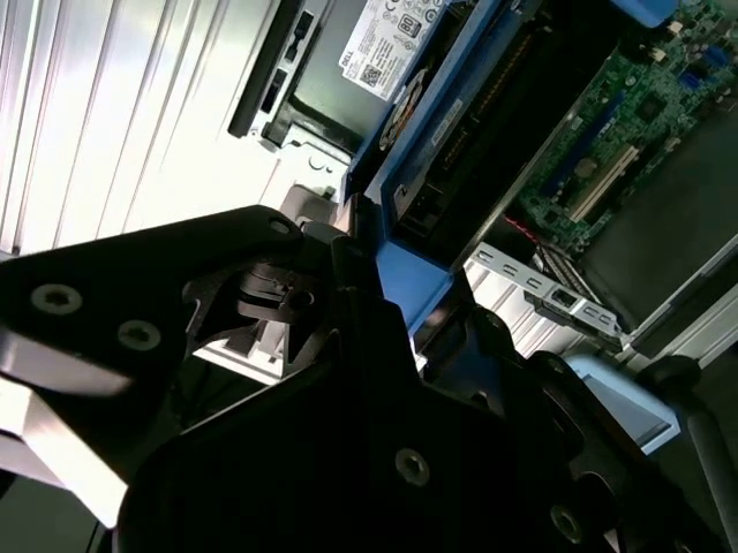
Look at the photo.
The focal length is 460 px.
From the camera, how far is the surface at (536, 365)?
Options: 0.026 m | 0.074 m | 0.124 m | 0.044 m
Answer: 0.124 m
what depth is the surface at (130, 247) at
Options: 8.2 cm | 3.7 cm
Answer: 8.2 cm
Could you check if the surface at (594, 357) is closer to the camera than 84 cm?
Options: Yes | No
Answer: Yes
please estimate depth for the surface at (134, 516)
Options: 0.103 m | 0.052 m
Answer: 0.052 m
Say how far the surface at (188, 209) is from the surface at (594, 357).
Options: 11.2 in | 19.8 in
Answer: 19.8 in
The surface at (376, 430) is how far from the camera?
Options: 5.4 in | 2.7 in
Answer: 2.7 in
